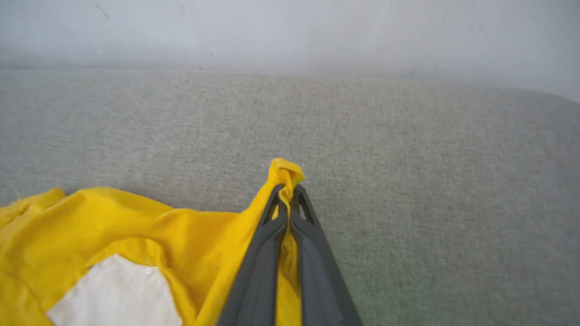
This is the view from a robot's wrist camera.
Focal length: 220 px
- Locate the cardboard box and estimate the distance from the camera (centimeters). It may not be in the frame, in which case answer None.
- None
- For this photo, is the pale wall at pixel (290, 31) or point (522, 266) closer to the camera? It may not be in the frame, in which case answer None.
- Point (522, 266).
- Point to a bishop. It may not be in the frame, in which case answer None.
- None
